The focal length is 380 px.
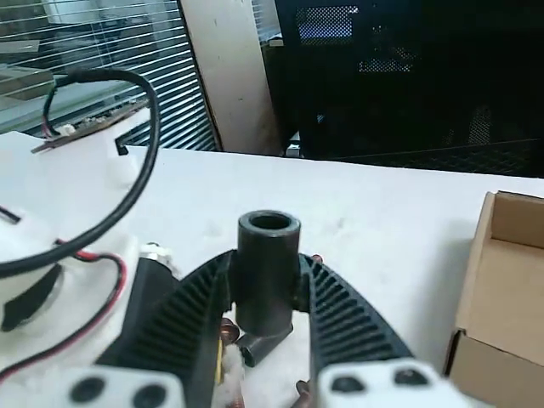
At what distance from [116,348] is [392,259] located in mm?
245

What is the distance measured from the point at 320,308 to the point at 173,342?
3.8cm

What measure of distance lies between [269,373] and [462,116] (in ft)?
2.238

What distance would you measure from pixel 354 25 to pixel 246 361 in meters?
0.636

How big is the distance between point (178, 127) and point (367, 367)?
119.8 centimetres

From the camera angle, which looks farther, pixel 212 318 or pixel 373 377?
pixel 212 318

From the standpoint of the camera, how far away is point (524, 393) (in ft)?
0.625

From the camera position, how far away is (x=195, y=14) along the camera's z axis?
43.18 inches

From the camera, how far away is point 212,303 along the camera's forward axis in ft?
0.339

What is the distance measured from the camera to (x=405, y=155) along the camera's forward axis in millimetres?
796

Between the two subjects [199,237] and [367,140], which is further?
[367,140]

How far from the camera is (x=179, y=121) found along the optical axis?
120.1 centimetres

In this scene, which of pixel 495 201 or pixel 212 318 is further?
pixel 495 201

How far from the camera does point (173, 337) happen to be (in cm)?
9.0

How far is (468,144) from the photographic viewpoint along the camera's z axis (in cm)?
76.3

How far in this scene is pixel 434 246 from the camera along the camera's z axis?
0.307 metres

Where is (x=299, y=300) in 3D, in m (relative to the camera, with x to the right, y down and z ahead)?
(0.006, 0.030, 0.121)

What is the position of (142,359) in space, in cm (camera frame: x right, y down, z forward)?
(-3.0, 3.3, 8.3)

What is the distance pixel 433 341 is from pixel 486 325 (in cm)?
3.6

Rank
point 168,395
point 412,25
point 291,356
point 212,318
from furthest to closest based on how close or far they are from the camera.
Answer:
point 412,25
point 291,356
point 212,318
point 168,395

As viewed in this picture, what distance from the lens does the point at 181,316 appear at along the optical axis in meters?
0.097

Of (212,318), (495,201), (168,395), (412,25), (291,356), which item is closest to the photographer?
(168,395)

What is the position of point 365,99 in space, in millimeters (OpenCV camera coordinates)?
(170, -206, 755)
